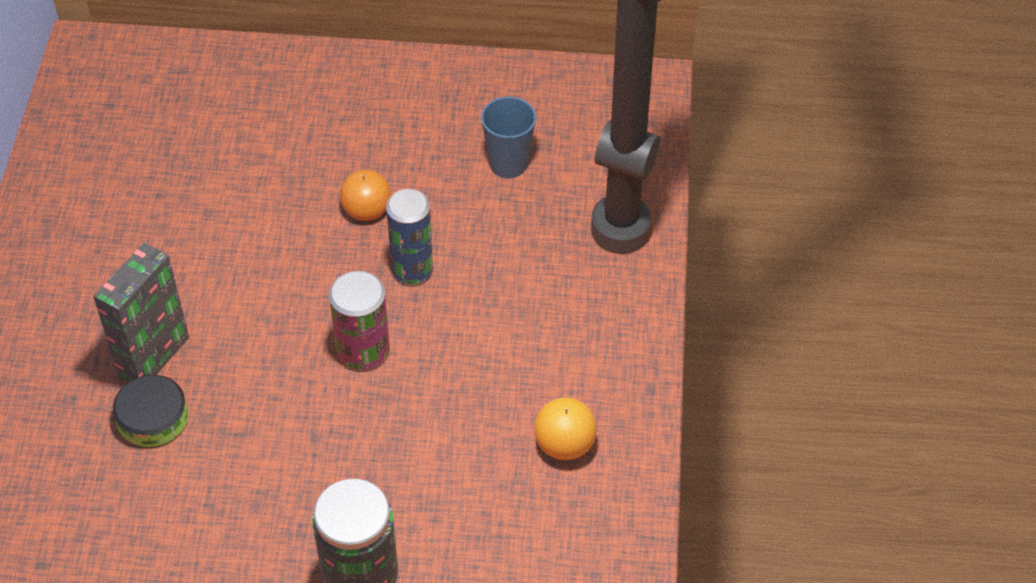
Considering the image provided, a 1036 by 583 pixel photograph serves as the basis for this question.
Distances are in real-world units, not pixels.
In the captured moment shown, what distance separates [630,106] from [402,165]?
1.353 ft

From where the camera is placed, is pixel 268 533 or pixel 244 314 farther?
pixel 244 314

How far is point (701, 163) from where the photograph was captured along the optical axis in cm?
338.2

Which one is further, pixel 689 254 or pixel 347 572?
pixel 689 254

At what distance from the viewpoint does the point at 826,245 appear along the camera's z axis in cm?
326.5

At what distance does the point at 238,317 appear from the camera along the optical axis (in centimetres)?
219.9

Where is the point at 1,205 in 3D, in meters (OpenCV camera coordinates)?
(-0.674, -0.113, 2.304)

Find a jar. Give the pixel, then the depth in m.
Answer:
(355, 534), 1.862 m

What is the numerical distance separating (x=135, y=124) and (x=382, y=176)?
369 millimetres

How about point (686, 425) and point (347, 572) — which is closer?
point (347, 572)

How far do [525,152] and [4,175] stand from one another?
0.691m

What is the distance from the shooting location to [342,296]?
2.069 m

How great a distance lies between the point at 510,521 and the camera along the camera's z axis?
203.1 cm

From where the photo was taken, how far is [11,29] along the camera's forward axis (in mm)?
2326

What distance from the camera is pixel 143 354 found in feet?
6.879

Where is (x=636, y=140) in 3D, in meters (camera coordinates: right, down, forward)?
(0.142, -0.180, 2.109)

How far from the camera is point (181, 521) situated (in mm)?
2028

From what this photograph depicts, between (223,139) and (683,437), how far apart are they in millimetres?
1038
